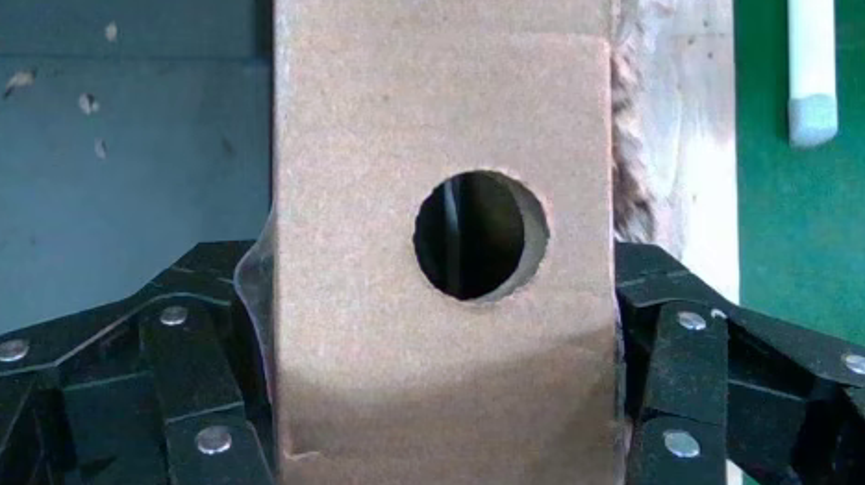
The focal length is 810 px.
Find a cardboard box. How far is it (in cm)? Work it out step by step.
Position in the image: (449, 426)
Opposite edges: (276, 154), (608, 154)
Apparent span = 608 - 276 = 332 px
Physical span ~ 4.8 cm
Distance = focal length * physical span / apparent span = 810 * 4.8 / 332 = 11.7 cm
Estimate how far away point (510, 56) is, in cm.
11.7
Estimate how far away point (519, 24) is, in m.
0.12
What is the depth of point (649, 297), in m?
0.12
